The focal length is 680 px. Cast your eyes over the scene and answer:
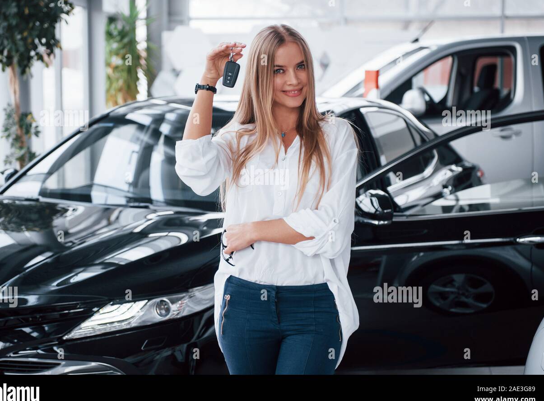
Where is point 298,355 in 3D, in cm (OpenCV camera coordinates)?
(6, 37, 164)

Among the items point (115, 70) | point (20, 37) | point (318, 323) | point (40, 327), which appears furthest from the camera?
point (115, 70)

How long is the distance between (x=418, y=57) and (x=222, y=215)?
2.96 m

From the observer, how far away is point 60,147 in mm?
3085

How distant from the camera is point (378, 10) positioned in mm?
10926

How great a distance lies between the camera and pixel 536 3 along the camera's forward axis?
10585 millimetres

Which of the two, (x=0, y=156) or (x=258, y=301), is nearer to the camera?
(x=258, y=301)

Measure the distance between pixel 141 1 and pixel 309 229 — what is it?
33.6 feet

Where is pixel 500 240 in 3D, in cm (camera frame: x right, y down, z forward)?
(86, 15, 254)

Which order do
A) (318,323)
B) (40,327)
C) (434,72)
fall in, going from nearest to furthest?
(318,323), (40,327), (434,72)

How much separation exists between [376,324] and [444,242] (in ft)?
1.32

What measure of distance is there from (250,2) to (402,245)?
9292mm

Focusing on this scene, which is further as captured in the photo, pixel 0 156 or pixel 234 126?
pixel 0 156

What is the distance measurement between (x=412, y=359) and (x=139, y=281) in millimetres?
1084

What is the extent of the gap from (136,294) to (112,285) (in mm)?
78

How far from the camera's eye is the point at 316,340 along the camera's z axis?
5.41 feet

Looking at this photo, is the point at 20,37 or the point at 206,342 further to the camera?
the point at 20,37

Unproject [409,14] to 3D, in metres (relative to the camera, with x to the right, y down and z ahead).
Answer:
(2.20, -2.98, 10.86)

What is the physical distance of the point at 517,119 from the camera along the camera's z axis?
2.60 meters

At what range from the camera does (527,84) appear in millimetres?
4999

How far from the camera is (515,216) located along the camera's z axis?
2.57 metres

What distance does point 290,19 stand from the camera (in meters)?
11.0

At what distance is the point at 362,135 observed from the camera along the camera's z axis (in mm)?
3068
